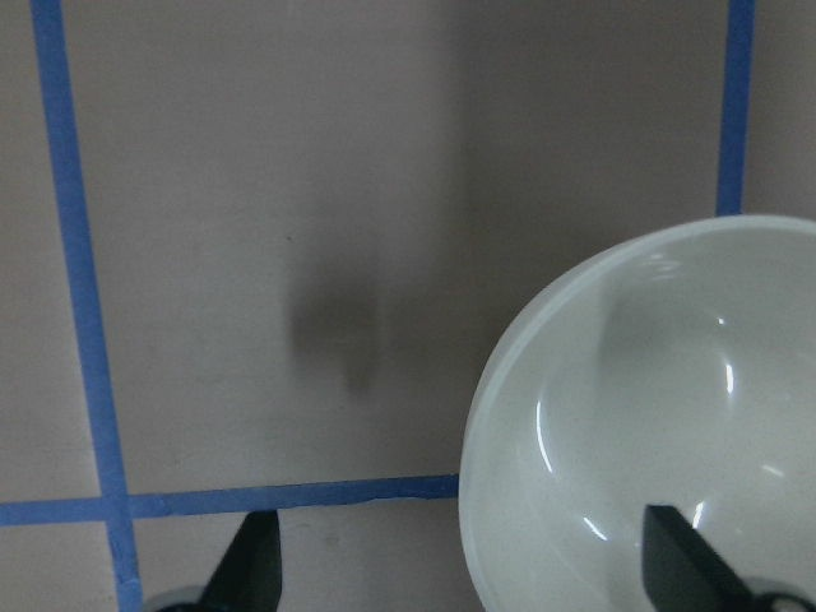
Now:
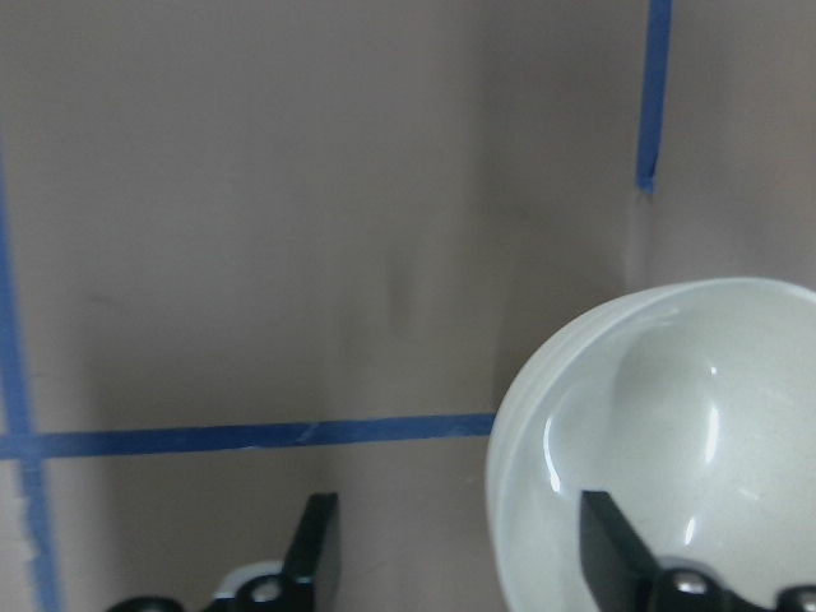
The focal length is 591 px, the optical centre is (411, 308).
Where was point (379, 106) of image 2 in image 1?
out of view
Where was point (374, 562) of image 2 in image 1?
out of view
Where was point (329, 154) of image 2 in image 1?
out of view
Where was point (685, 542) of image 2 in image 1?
out of view
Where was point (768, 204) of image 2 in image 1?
out of view
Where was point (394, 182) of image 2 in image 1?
out of view
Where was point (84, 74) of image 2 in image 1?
out of view
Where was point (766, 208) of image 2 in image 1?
out of view
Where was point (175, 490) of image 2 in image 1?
out of view
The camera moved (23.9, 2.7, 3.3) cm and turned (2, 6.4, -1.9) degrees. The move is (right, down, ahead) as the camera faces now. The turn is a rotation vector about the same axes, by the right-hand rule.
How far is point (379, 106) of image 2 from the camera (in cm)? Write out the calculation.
Same point in image 1: out of view, so can't triangulate
Depth ≈ 21.9 cm
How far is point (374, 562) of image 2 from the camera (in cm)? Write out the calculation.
Same point in image 1: out of view, so can't triangulate
Depth ≈ 25.2 cm
